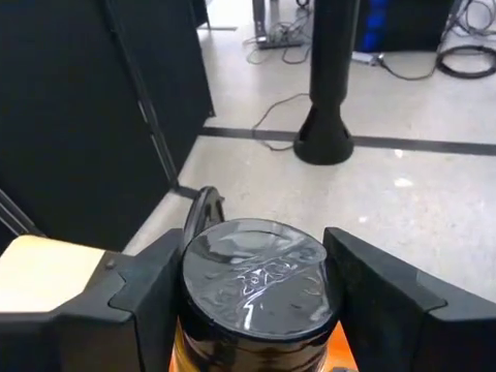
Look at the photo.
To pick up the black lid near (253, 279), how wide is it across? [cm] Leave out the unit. 3.8
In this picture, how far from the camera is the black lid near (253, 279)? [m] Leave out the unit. 0.087
